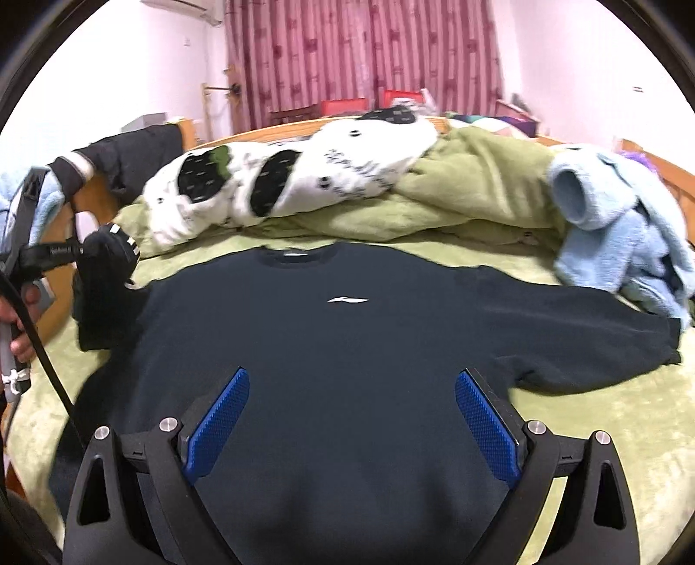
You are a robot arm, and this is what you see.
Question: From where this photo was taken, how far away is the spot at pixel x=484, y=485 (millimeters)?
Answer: 166 millimeters

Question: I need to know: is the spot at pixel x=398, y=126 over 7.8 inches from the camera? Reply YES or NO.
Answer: YES

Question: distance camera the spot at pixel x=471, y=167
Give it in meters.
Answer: 0.435 meters

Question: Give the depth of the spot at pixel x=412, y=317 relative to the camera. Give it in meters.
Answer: 0.348 meters

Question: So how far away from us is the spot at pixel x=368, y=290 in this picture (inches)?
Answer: 15.8 inches

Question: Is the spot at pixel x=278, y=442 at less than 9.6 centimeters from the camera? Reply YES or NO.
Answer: NO

